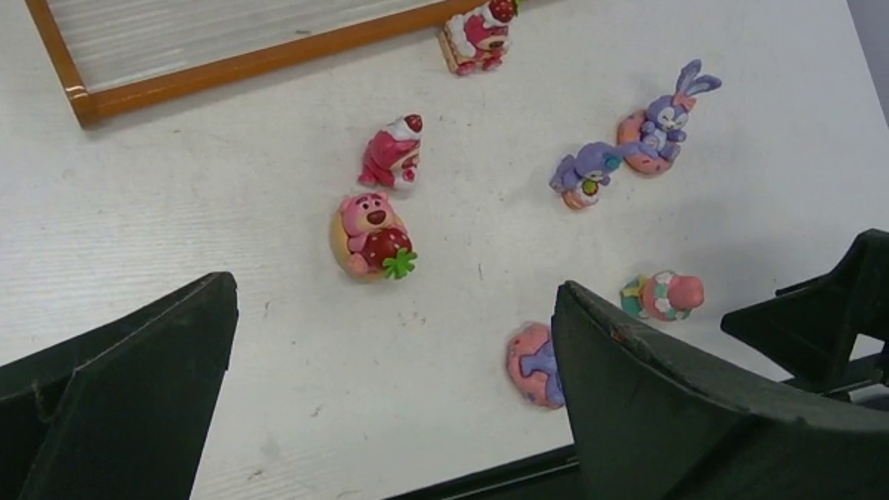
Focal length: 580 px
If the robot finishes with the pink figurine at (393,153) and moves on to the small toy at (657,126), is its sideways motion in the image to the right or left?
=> right
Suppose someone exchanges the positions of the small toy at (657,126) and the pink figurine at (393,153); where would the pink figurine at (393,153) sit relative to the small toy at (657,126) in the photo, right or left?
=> right
